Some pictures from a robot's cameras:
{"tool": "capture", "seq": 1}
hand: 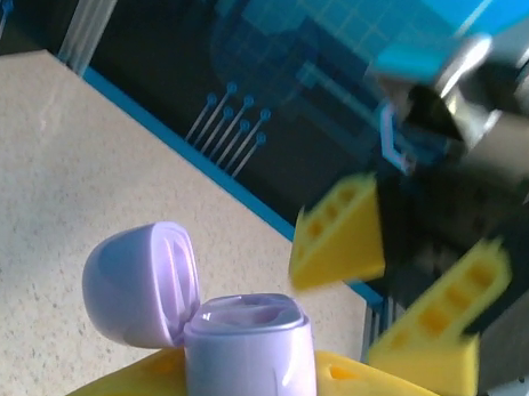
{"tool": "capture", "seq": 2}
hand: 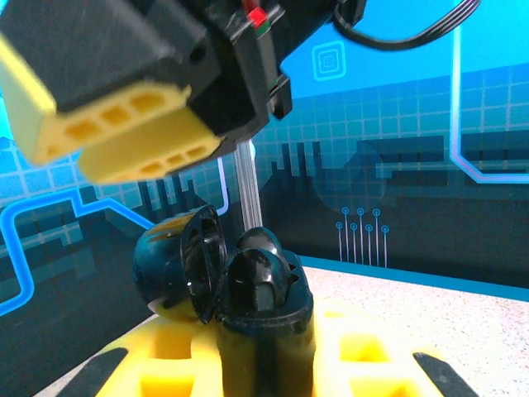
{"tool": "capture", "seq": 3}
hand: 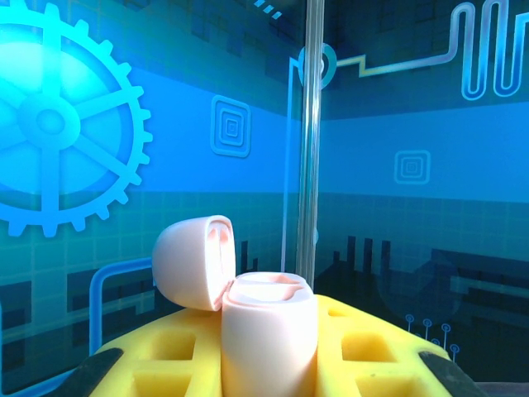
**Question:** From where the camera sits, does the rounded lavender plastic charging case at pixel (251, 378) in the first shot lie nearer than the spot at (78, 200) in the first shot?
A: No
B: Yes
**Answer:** B: Yes

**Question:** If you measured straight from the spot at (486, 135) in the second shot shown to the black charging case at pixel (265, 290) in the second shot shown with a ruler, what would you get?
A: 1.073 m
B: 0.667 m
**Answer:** B: 0.667 m

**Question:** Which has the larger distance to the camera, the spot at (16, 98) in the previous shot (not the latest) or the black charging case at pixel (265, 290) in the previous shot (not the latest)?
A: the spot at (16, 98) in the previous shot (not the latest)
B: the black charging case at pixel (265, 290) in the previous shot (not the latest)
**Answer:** A: the spot at (16, 98) in the previous shot (not the latest)

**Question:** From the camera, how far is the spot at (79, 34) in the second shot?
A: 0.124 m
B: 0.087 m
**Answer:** B: 0.087 m

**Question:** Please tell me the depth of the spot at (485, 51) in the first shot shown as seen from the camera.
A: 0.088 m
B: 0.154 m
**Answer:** B: 0.154 m

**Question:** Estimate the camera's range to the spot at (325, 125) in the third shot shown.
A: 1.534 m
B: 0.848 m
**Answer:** B: 0.848 m

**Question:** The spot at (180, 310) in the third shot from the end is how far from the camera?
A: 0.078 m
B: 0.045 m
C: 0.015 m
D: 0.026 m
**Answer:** A: 0.078 m

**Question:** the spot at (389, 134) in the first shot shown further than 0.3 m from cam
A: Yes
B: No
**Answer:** A: Yes

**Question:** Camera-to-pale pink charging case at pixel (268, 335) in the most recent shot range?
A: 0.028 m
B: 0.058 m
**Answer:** B: 0.058 m

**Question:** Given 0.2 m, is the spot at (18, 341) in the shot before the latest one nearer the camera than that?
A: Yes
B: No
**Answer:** B: No

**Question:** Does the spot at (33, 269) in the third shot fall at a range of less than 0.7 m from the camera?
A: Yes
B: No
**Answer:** A: Yes

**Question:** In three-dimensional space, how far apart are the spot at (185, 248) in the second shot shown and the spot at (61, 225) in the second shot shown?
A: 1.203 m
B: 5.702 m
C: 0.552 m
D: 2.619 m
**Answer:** C: 0.552 m

